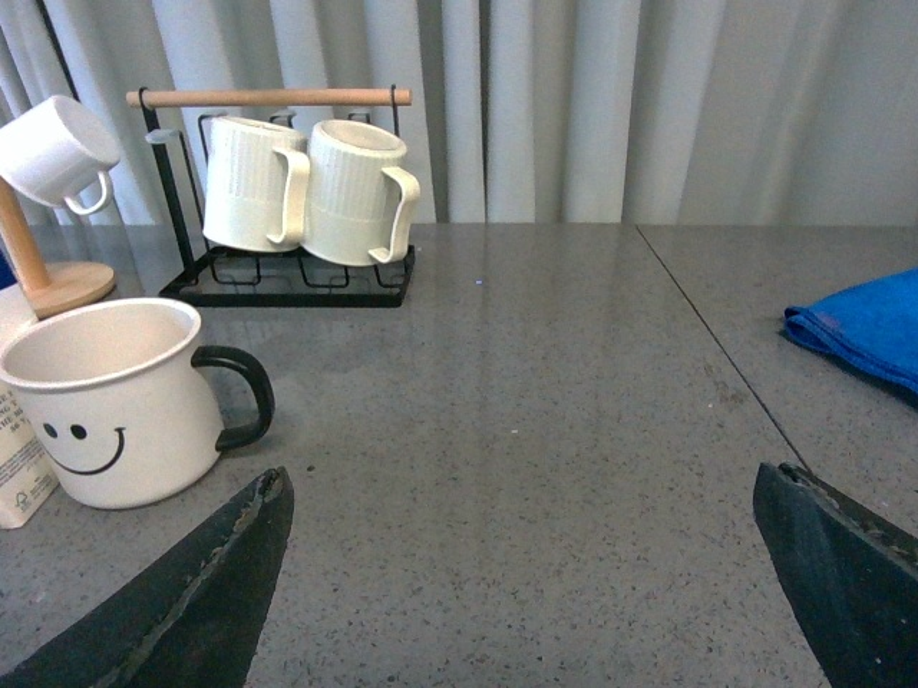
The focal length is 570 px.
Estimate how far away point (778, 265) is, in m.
0.601
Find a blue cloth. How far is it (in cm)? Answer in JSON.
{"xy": [861, 334], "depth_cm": 42.2}
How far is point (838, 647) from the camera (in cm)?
8.1
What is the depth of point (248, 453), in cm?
34.4
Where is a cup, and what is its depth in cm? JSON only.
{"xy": [121, 402], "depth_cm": 27.1}
